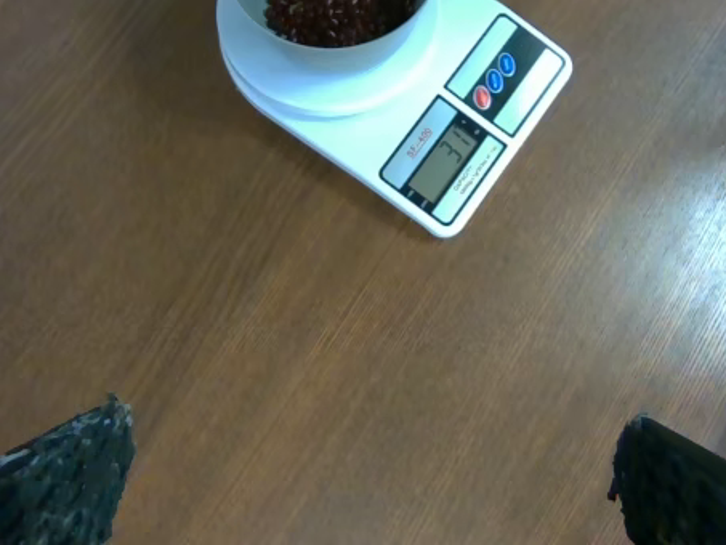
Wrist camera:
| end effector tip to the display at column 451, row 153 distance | 25.9 cm. |
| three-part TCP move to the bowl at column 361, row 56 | 1.2 cm left, 4.5 cm up and 23.9 cm forward. |
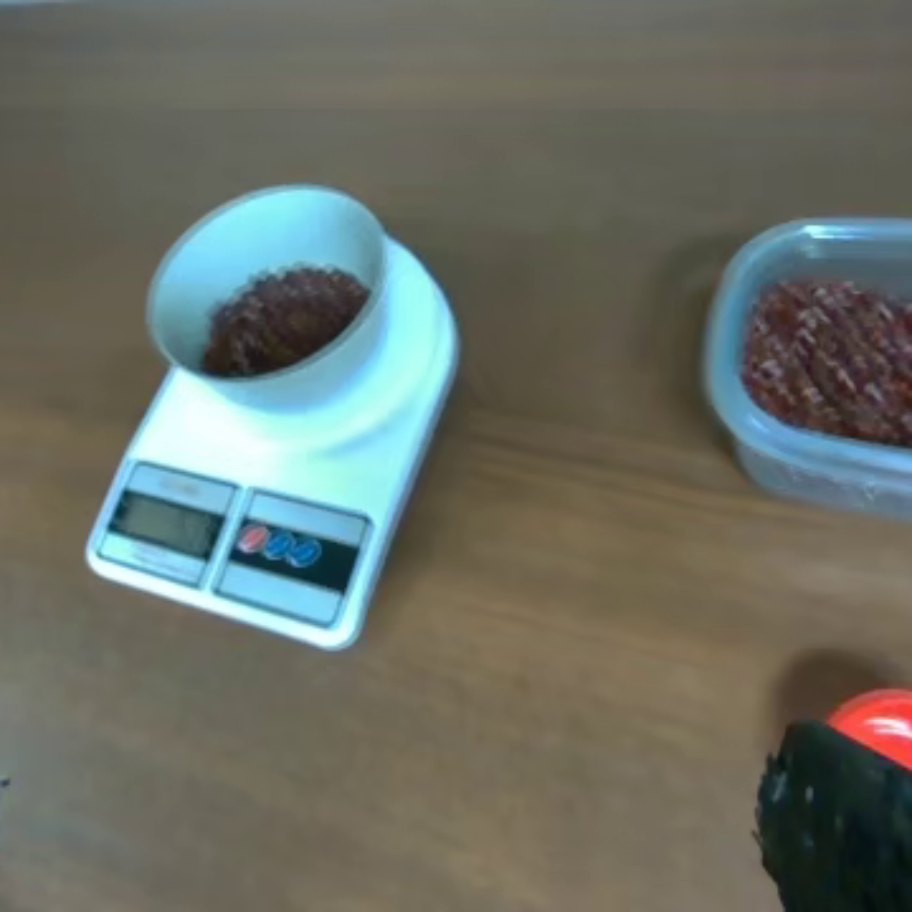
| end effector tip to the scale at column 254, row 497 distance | 32.3 cm. |
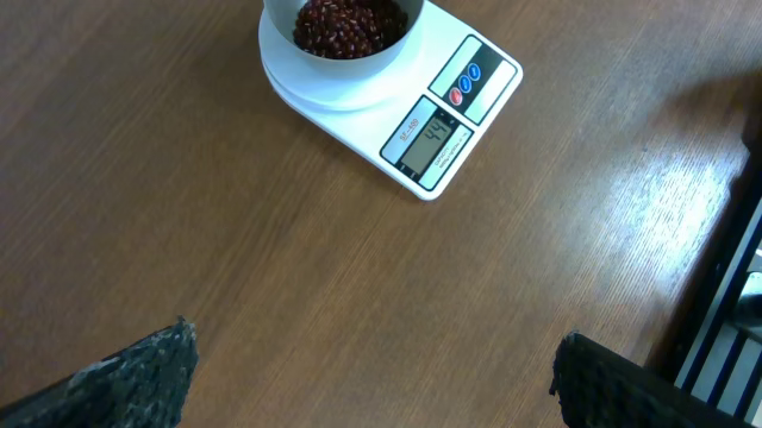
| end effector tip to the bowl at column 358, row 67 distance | 23.5 cm. |
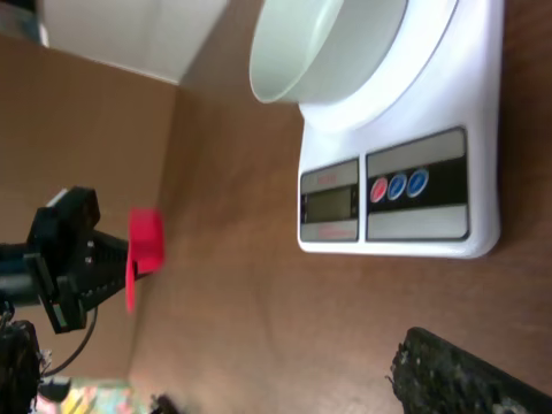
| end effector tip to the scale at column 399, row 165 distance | 16.4 cm. |
